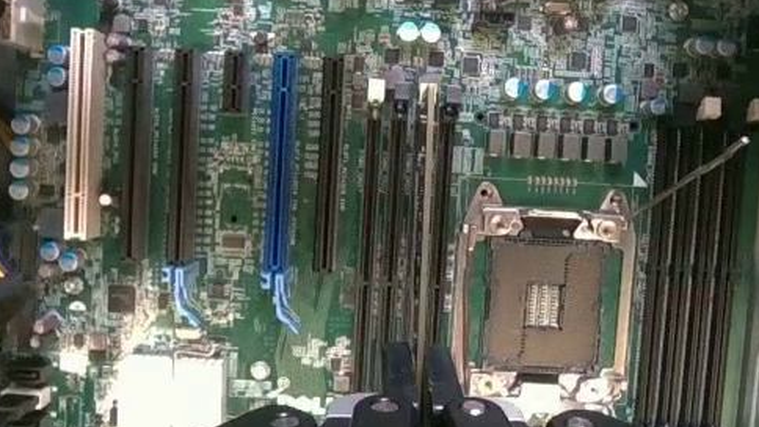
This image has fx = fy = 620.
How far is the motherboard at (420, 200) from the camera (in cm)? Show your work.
Actual size: about 31.0 cm
Endpoints: (25, 220), (755, 184)
Size in pixels = sqrt((755 - 25)^2 + (220 - 184)^2) = 731 px
Depth = focal length * actual size / size in pixels = 620 * 31.0 / 731 = 26.3 cm
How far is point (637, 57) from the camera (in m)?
0.260
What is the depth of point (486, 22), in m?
0.251
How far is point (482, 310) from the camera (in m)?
0.264
